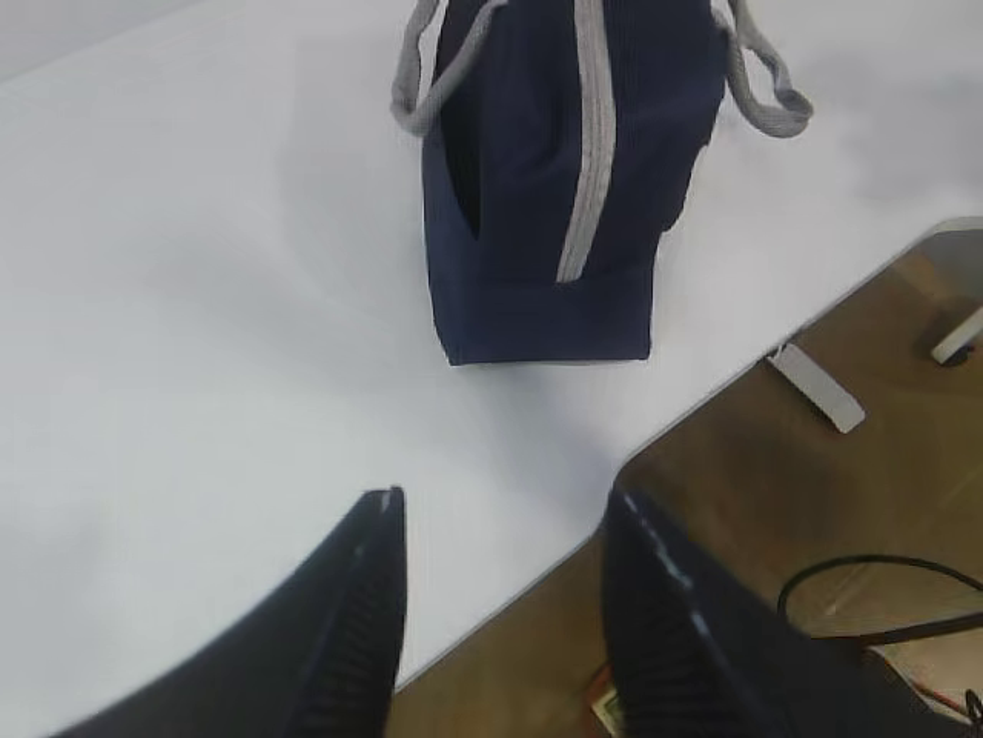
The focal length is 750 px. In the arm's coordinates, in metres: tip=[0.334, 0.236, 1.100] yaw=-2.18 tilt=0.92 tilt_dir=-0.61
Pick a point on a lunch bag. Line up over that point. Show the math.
Lunch bag: at (538, 202)
Going straight down, the gripper lands at: (491, 734)
Gap right in the image ≈ 0.019 m
Gap up in the image ≈ 0.213 m
Image right, in the arm's axes = (cos(yaw), sin(yaw)) = (cos(-2.18), sin(-2.18)) = (-0.572, -0.820)
Image up, in the arm's axes = (-sin(yaw), cos(yaw)) = (0.820, -0.572)
Move = gap right * image right + gap up * image up = 0.019 * (-0.572, -0.820) + 0.213 * (0.820, -0.572) = (0.164, -0.137) m
Target = tip + move = (0.334, 0.236) + (0.164, -0.137) = (0.498, 0.099) m
Length of the move = sqrt(0.164^2 + (-0.137)^2) = 0.214 m
Already lined up (within 0.02 m)? 0.214 >= 0.02, so no
